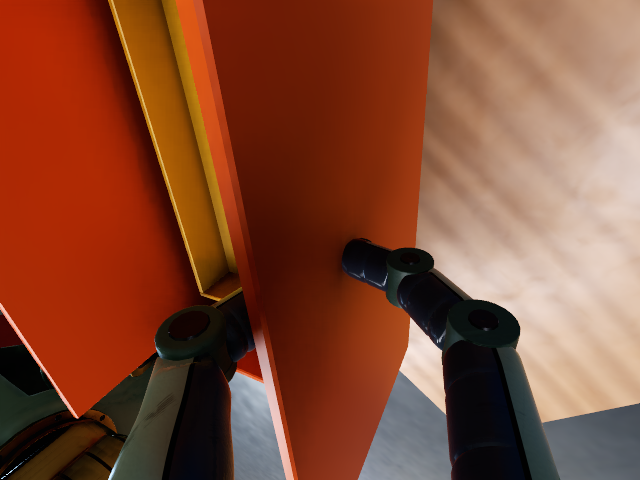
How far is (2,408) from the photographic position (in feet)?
0.94

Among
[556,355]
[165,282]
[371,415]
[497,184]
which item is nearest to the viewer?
[371,415]

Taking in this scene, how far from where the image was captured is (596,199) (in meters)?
0.23

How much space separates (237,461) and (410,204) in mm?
4359

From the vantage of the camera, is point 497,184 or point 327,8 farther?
point 497,184

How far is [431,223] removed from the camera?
289 mm

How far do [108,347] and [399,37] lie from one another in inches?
8.15

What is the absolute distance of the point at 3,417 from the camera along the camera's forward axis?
0.28 meters

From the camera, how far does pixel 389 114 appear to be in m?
0.10

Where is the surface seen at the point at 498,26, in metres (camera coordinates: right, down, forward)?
(0.109, -0.130, 0.207)

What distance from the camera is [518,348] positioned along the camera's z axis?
1.009 feet

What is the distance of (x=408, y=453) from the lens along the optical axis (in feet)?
6.82

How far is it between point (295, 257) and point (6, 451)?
35.3 cm

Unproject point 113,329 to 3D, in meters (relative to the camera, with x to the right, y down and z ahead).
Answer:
(-0.116, 0.050, 0.192)

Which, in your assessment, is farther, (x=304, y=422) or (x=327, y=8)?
(x=304, y=422)

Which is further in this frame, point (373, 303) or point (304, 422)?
point (373, 303)

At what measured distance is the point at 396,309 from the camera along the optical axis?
0.521ft

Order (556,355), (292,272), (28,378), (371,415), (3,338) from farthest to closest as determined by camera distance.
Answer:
(3,338), (28,378), (556,355), (371,415), (292,272)

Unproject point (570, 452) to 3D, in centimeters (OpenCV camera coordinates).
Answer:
(109.8, 93.1, 149.1)

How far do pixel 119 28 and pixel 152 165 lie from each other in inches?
2.66

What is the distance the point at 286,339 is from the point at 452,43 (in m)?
0.23

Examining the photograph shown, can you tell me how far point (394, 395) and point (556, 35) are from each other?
1.96m

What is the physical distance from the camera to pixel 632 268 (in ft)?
0.77
